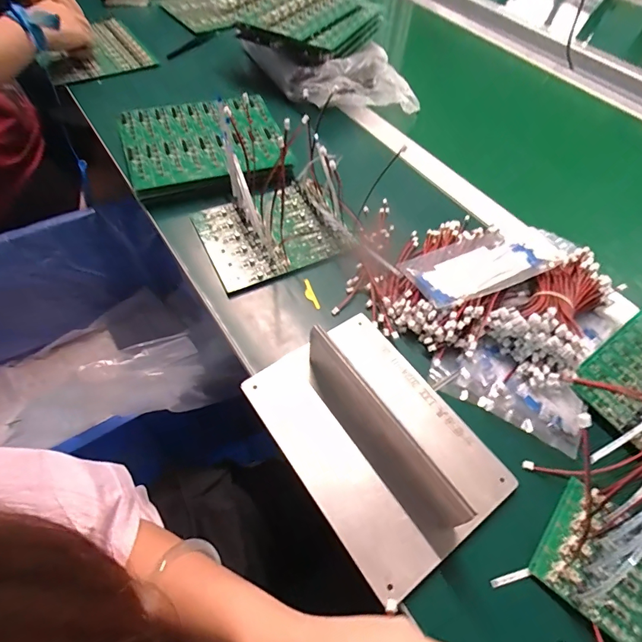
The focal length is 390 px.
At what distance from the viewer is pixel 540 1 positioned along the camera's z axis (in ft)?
4.55

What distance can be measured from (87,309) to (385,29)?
104.3 cm

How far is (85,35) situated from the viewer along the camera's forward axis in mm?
605

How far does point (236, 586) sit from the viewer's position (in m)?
0.24

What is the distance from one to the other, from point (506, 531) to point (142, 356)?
38.7 centimetres

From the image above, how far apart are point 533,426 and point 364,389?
0.522 ft

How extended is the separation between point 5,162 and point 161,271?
0.959 feet

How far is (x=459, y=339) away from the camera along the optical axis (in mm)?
377

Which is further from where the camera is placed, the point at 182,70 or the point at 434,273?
the point at 182,70

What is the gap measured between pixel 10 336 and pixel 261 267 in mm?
608

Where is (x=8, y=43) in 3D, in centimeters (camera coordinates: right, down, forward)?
(-44.6, -39.6, 55.4)

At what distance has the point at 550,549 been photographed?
29.0 centimetres

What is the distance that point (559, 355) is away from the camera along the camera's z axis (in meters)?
0.34

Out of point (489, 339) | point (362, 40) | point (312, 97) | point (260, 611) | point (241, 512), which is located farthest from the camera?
point (362, 40)

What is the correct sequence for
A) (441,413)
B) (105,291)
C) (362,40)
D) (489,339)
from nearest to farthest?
1. (441,413)
2. (489,339)
3. (362,40)
4. (105,291)

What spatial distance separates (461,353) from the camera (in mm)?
382

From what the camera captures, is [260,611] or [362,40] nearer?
[260,611]

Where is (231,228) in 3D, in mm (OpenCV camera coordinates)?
(-104, -107, 451)

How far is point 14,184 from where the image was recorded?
1.994 feet

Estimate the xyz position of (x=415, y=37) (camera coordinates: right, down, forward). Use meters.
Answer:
(0.270, -0.809, 1.106)

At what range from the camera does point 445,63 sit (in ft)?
3.70

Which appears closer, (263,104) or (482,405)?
(482,405)

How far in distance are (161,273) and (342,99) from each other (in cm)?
48.5
